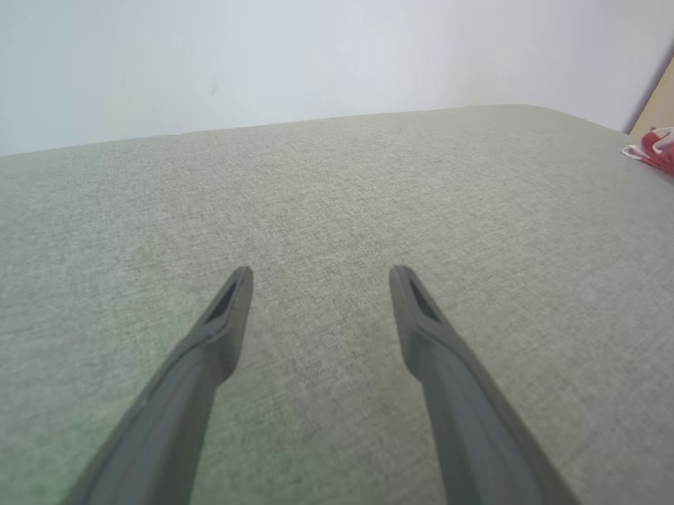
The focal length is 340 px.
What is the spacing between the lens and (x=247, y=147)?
0.235 metres

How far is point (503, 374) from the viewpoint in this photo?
0.115 meters

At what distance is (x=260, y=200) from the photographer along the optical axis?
0.586 ft

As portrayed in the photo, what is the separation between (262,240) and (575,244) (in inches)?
6.11

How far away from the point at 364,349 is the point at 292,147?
169 millimetres

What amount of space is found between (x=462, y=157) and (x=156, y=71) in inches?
14.63

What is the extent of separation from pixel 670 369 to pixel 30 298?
23.6 centimetres

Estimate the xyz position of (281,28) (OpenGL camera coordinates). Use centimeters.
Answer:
(-7.2, 29.4, -44.8)

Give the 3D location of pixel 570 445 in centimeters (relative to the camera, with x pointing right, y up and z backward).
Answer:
(7.0, -5.8, -10.0)

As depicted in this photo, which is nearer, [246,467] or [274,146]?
[246,467]

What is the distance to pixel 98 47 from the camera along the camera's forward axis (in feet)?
1.168

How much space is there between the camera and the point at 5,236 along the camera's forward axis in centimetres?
13.7

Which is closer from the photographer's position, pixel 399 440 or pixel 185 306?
pixel 399 440

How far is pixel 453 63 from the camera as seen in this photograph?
618 mm

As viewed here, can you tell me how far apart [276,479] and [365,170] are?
17.6 cm

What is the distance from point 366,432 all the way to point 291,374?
2.8 centimetres

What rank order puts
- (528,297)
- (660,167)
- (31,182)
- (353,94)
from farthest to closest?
(353,94), (660,167), (31,182), (528,297)

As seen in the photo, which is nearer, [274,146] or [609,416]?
[609,416]

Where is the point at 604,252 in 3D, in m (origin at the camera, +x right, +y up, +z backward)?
(0.134, 0.000, -0.173)

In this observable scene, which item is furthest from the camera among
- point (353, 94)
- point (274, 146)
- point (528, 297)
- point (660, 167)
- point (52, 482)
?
point (353, 94)

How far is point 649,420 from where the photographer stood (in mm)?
109

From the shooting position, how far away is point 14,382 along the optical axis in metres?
0.088

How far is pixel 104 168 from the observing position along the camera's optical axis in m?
0.196
